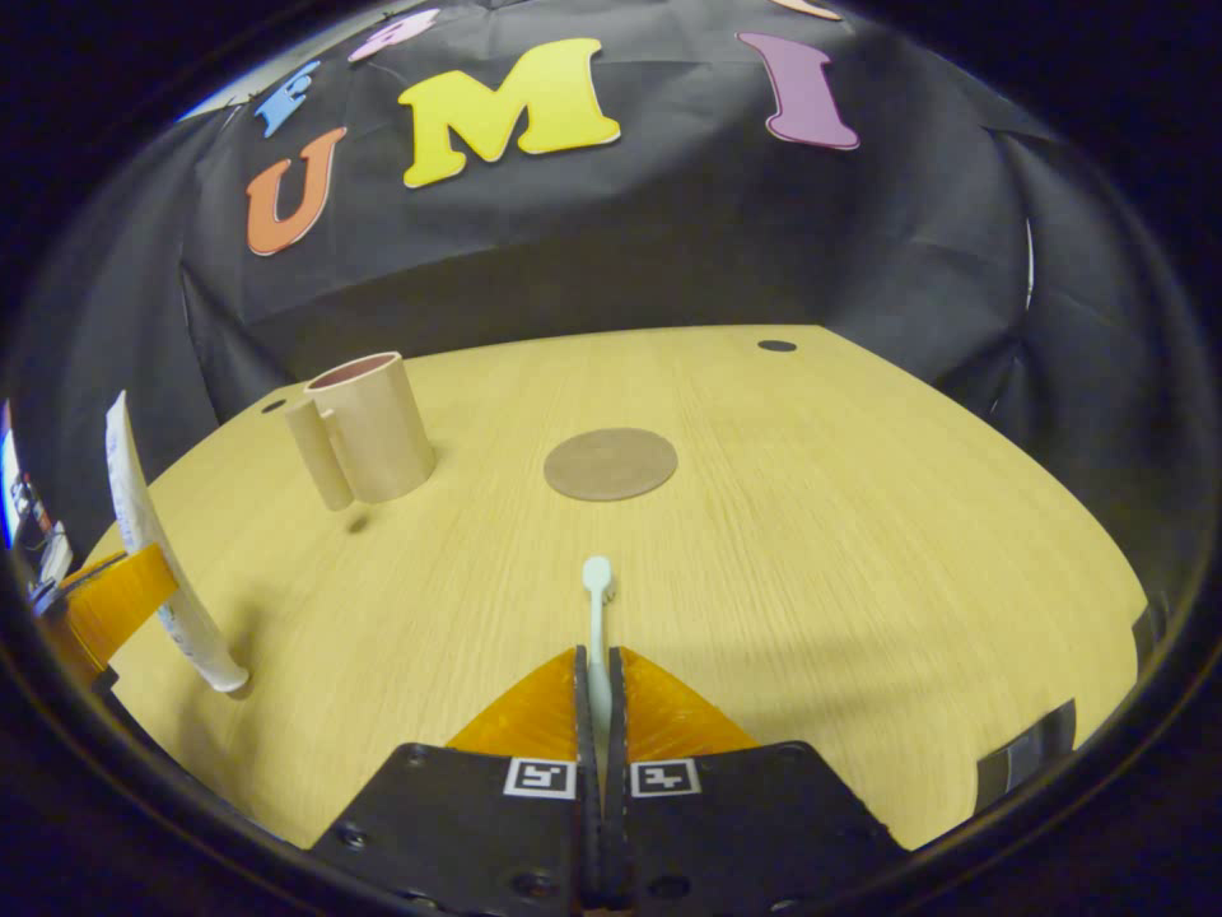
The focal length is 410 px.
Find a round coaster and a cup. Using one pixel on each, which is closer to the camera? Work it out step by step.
Round coaster: pixel (615, 462), depth: about 26.9 cm
Cup: pixel (354, 418), depth: about 21.7 cm
Compare the depths: 21.7 < 26.9
Answer: cup
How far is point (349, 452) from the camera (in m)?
0.228
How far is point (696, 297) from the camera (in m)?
0.556
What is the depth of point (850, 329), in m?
0.542
